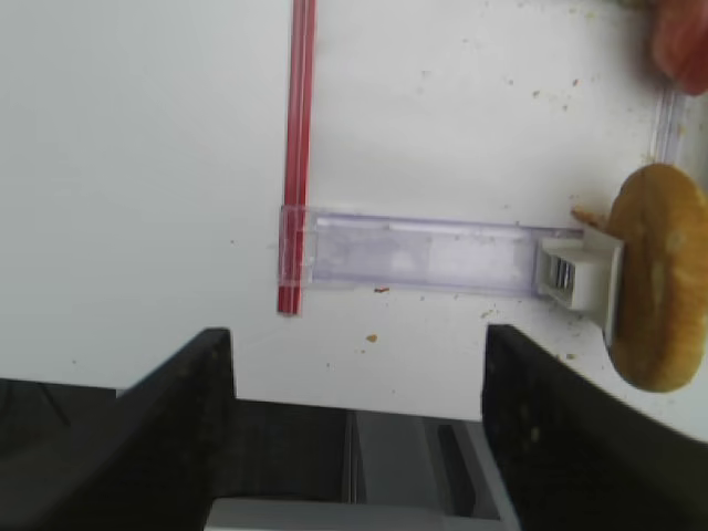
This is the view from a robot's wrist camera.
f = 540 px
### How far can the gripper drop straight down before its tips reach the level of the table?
The fingertips are 5.5 in off the table.

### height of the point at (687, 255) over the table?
The point at (687, 255) is 3.4 in above the table.

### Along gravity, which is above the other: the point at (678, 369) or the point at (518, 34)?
Of the point at (678, 369) and the point at (518, 34), the point at (678, 369) is higher.

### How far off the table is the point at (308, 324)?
The point at (308, 324) is 0.0 in above the table.

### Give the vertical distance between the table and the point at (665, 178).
Relative to the table, the height of the point at (665, 178) is 2.3 in.

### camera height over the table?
The camera is 10.0 in above the table.

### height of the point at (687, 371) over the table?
The point at (687, 371) is 3.4 in above the table.

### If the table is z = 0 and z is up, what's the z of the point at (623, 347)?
Measured up from the table, the point at (623, 347) is at 2.2 in.

